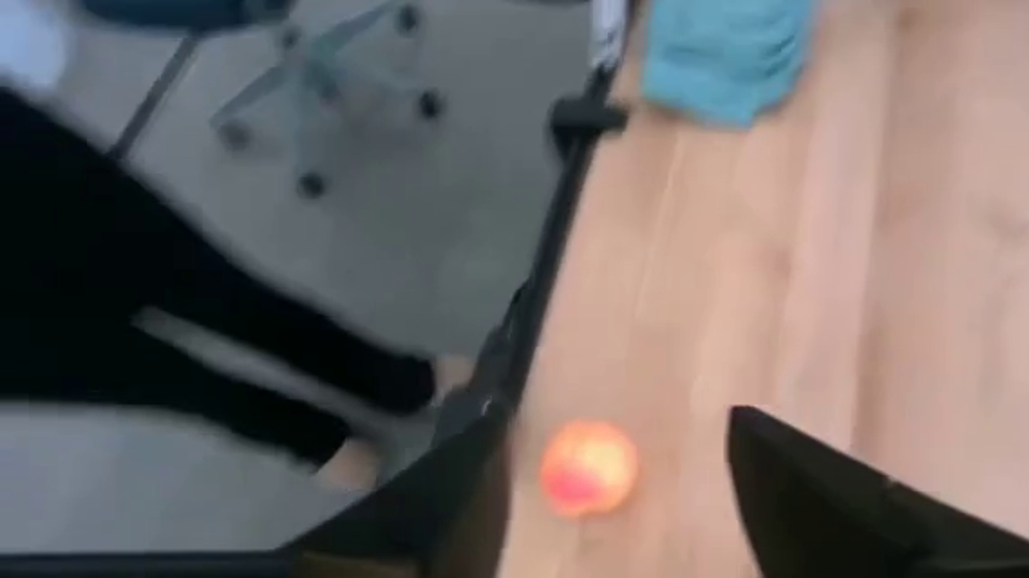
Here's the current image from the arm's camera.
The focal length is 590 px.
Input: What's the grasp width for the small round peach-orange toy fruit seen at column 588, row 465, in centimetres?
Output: Around 5.5 cm
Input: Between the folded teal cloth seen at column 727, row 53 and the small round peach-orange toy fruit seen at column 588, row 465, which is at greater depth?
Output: The folded teal cloth
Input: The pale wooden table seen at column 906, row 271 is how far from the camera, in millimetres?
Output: Around 356 mm
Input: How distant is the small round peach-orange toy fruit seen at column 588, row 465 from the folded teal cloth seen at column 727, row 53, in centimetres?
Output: Around 31.2 cm
